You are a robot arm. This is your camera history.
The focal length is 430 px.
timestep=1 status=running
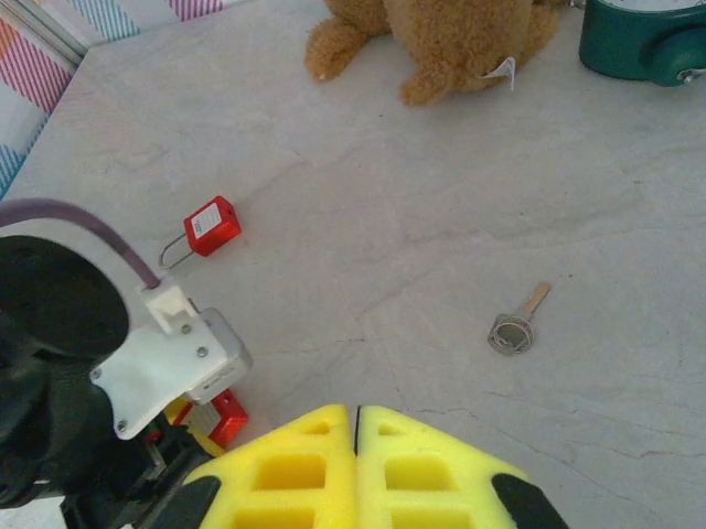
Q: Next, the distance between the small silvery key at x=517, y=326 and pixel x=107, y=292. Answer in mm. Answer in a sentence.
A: A string stretched from the small silvery key at x=517, y=326 to pixel x=107, y=292 would measure 224 mm.
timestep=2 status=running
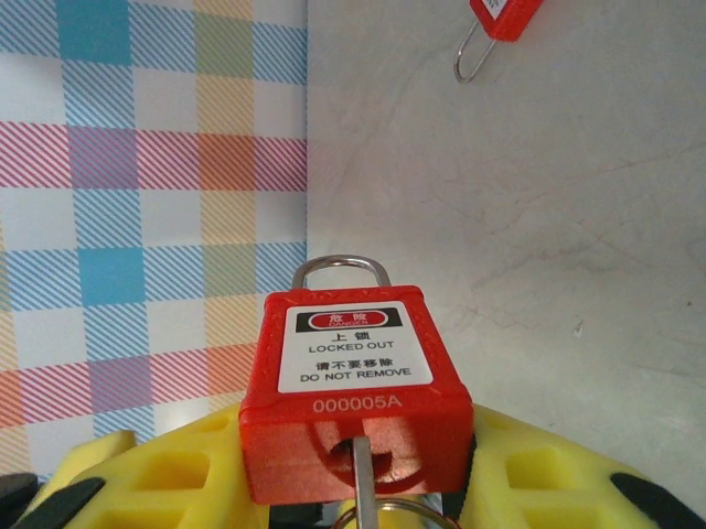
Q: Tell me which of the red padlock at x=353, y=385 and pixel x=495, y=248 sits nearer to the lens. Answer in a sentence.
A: Between the red padlock at x=353, y=385 and pixel x=495, y=248, the one closer to the camera is the red padlock at x=353, y=385.
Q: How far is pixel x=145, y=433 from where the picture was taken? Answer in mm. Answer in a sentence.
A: From the lens, pixel x=145, y=433 is about 708 mm away.
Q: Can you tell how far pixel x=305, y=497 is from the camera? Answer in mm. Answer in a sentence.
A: Pixel x=305, y=497 has a depth from the camera of 77 mm.
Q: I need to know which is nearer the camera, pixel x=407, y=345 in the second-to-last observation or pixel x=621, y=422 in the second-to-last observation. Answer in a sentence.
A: Of the two, pixel x=407, y=345 in the second-to-last observation and pixel x=621, y=422 in the second-to-last observation, the one nearest the camera is pixel x=621, y=422 in the second-to-last observation.
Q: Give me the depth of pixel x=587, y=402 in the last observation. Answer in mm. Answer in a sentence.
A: The camera is separated from pixel x=587, y=402 in the last observation by 239 mm.
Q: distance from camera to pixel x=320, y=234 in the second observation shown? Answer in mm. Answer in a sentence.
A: The range from the camera to pixel x=320, y=234 in the second observation shown is 647 mm.
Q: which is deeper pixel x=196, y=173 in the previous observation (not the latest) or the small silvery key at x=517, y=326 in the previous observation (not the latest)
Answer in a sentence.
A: Of pixel x=196, y=173 in the previous observation (not the latest) and the small silvery key at x=517, y=326 in the previous observation (not the latest), the one farther from the camera is pixel x=196, y=173 in the previous observation (not the latest).
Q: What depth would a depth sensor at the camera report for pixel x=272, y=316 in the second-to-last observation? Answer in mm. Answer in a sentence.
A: The z-distance from the camera to pixel x=272, y=316 in the second-to-last observation is 348 mm.
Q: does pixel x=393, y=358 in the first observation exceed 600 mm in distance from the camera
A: no
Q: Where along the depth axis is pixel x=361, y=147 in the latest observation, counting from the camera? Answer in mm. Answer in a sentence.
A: The photo places pixel x=361, y=147 in the latest observation at a depth of 496 mm.
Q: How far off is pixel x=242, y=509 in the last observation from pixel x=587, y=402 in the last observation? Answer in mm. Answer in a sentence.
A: The straight-line distance between pixel x=587, y=402 in the last observation and pixel x=242, y=509 in the last observation is 230 mm.
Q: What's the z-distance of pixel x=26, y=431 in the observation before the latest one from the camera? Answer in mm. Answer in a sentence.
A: The camera sees pixel x=26, y=431 in the observation before the latest one at a depth of 172 mm.
